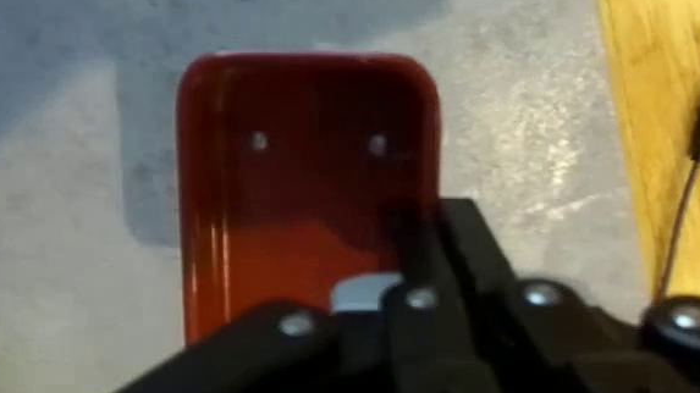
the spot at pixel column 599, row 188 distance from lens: 26.8 centimeters
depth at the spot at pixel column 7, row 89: 25.7 centimeters
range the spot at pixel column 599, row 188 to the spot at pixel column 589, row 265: 2.4 centimeters
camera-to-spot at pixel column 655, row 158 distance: 108.5 centimeters
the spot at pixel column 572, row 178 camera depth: 26.8 centimeters
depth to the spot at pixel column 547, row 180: 26.8 centimeters
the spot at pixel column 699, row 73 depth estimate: 105.6 centimeters
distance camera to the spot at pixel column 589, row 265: 27.6 centimeters
